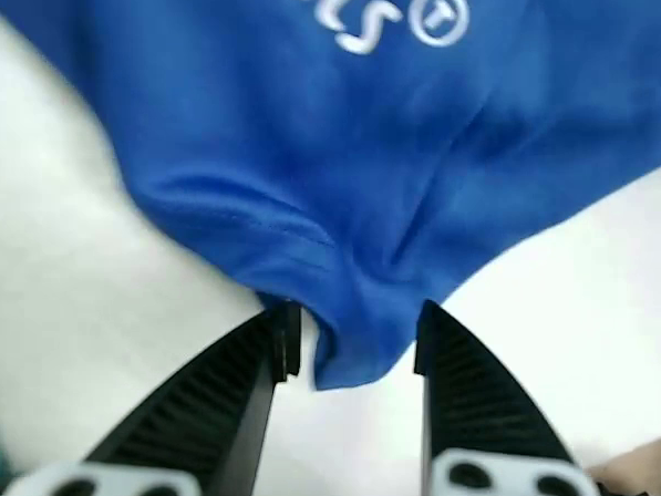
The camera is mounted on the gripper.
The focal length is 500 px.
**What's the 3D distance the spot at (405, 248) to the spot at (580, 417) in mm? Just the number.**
103

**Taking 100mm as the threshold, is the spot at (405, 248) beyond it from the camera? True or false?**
True.

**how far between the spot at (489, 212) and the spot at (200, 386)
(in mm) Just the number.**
96

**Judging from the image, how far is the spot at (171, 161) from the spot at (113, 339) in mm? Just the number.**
67

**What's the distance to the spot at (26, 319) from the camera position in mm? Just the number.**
158

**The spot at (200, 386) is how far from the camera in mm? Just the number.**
98

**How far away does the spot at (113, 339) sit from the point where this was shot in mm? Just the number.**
162

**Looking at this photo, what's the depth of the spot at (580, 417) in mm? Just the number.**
193

